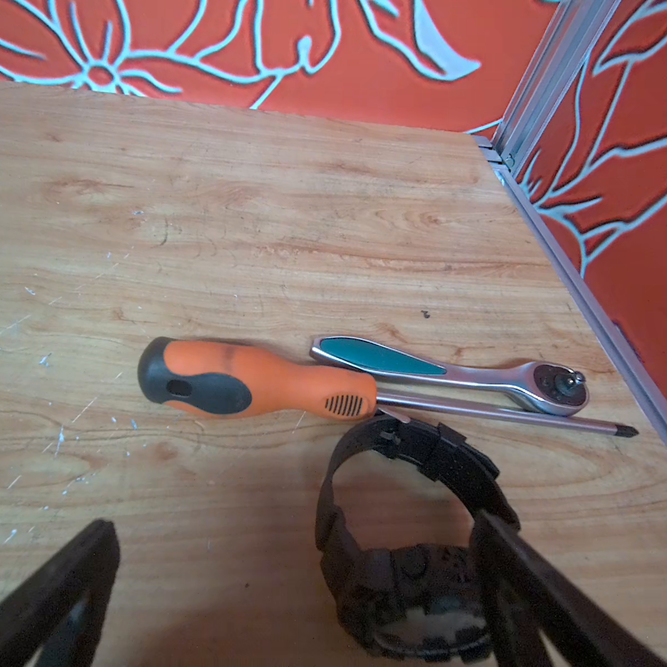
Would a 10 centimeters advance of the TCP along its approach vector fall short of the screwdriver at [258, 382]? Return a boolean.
false
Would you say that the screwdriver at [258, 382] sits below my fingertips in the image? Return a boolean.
false
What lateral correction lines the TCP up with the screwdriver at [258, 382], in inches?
left 0.7 inches
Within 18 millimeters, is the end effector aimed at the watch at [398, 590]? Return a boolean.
false
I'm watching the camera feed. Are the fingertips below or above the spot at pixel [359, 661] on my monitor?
above
